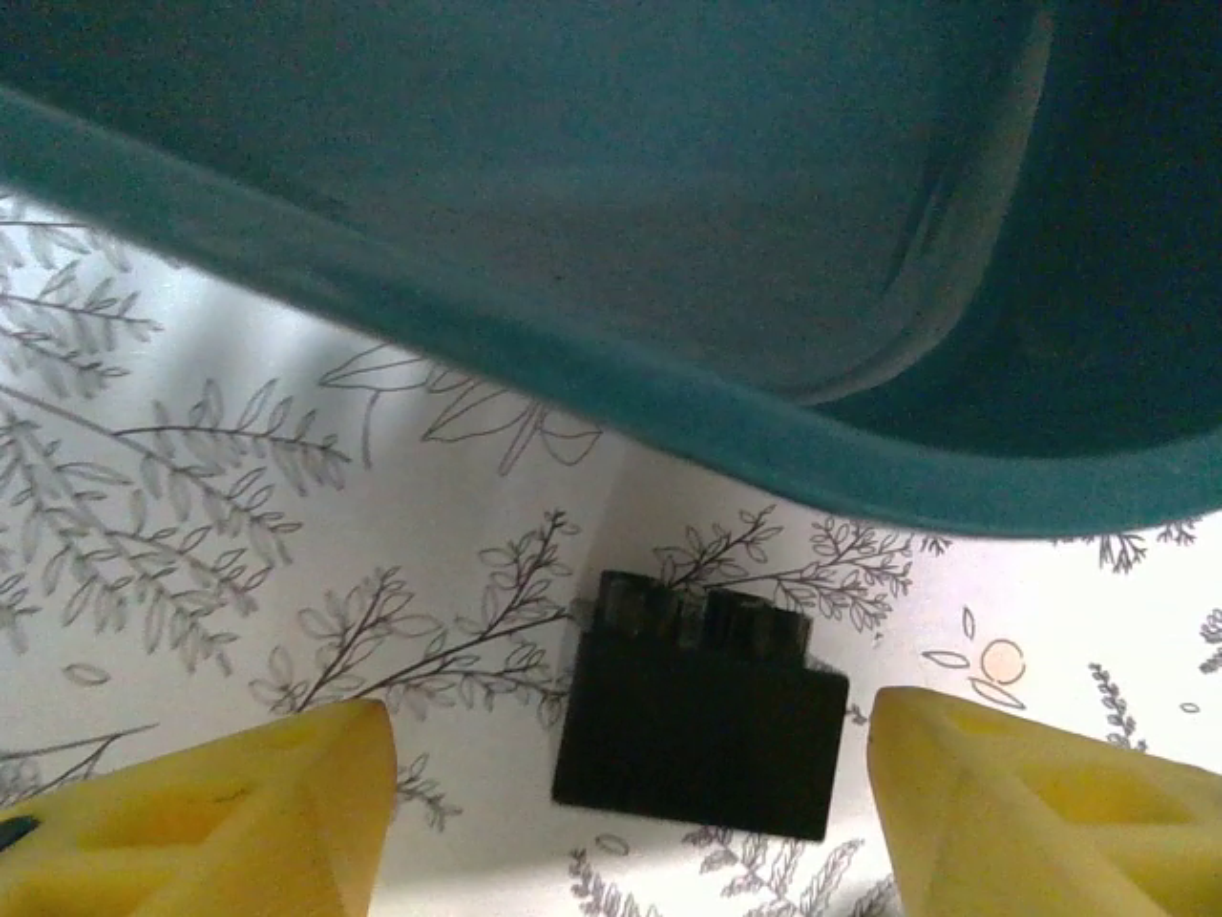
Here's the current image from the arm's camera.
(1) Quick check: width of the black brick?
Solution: 31 millimeters
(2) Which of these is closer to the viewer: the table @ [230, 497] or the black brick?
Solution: The black brick
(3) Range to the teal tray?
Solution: 113 millimeters
